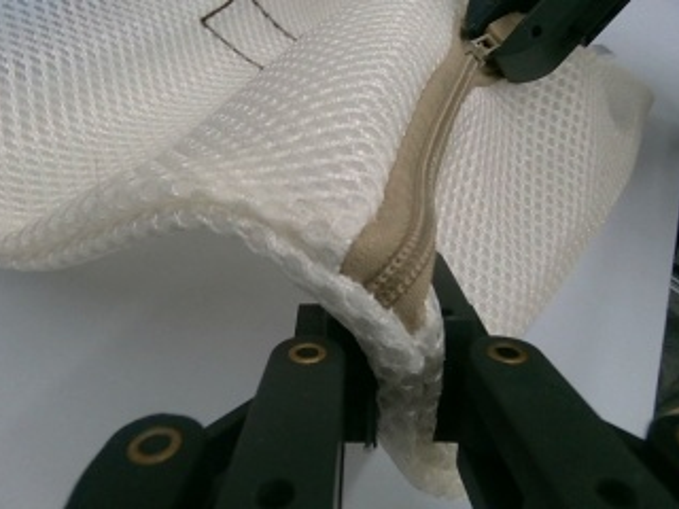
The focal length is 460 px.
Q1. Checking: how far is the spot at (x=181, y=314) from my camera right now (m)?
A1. 0.124 m.

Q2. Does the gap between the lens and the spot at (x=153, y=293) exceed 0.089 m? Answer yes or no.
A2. Yes.

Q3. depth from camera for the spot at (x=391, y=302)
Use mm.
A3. 66 mm.

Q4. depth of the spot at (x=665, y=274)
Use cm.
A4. 19.2 cm.

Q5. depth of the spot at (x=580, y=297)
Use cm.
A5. 17.1 cm.

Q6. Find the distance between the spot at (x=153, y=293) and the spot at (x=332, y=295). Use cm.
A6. 7.7 cm.

